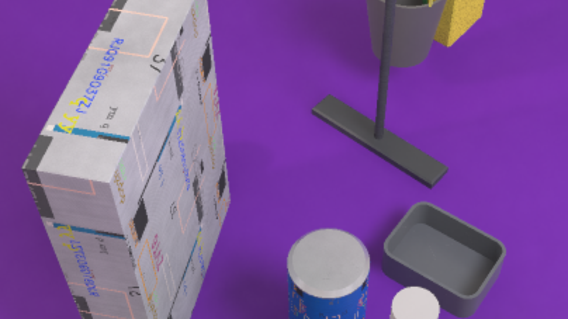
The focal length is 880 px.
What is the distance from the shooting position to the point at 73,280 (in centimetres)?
65.9

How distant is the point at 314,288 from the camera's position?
68.6 cm

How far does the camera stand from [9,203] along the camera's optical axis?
89.9 cm

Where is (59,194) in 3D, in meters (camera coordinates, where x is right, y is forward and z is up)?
(-0.140, 0.574, -0.022)

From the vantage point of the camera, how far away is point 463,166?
3.000ft

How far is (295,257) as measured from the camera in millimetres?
704

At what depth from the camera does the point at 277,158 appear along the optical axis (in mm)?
928

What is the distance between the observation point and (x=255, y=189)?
903 mm

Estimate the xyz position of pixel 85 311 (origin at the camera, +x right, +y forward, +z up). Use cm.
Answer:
(-15.1, 69.4, -11.6)

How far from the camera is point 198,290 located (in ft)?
2.706

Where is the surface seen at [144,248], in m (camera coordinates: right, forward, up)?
(-0.099, 0.642, -0.063)

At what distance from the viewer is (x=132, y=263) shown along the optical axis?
623 mm
